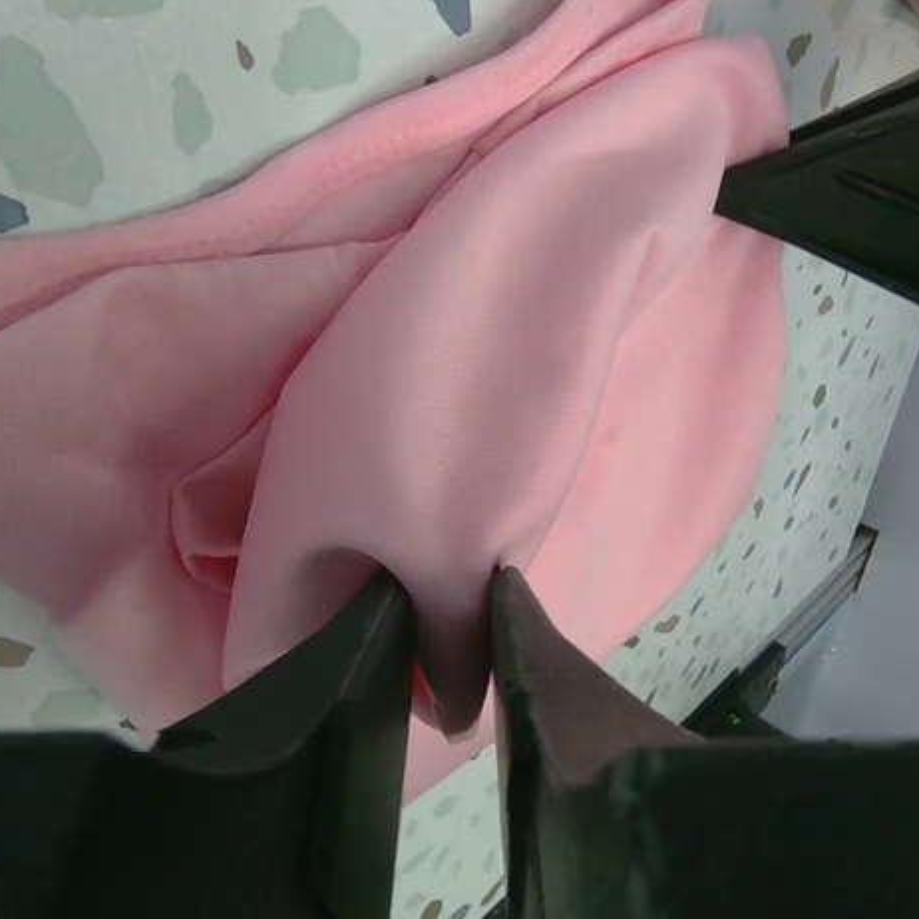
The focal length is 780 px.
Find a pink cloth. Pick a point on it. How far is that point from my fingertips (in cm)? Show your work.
Where the fingertips would meet: pixel (451, 576), depth ≈ 14.8 cm
Pink cloth: pixel (470, 337), depth ≈ 16.0 cm
Ahead = object depth - fingertip depth = 16.0 - 14.8 = 1.2 cm
Right of the fingertips ≈ 0.3 cm
Down from the fingertips ≈ -4.7 cm
Straight-line distance = √(ahead² + right² + down²) = √(1.2² + 0.3² + (-4.7)²) = 4.9 cm
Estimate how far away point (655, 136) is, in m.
0.203
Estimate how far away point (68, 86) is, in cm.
12.9
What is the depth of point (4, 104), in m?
0.124
